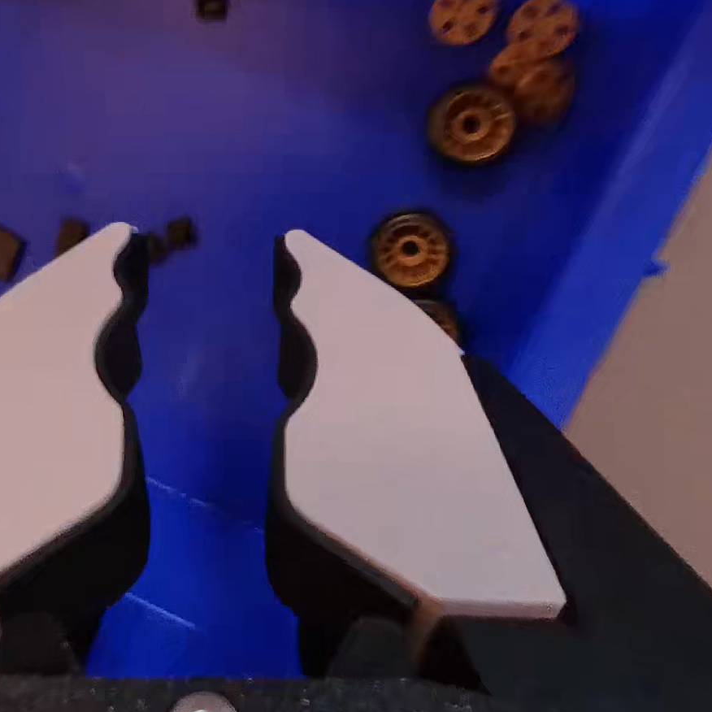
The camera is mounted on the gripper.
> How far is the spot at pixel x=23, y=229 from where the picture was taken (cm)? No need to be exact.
20
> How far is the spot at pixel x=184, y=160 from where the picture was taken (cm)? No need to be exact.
19
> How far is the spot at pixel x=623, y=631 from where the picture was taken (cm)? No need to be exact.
7
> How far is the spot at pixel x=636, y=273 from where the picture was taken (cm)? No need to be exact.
15
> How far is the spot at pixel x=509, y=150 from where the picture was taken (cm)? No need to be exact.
18
